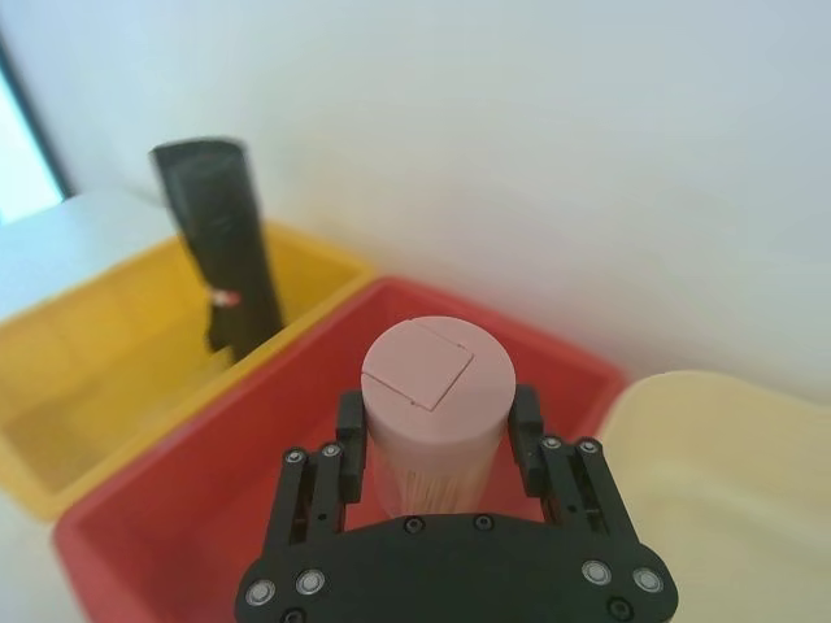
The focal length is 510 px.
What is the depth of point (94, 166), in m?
0.672
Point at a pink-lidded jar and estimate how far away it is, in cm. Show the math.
Location: (436, 375)
Endpoints: (368, 419), (508, 410)
Span in the image = sqrt((508 - 368)^2 + (419 - 410)^2) = 140 px
Physical span ≈ 4.3 cm
Depth = focal length * physical span / span in the image = 510 * 4.3 / 140 = 15.7 cm
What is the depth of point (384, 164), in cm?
35.3
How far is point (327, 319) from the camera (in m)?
0.323
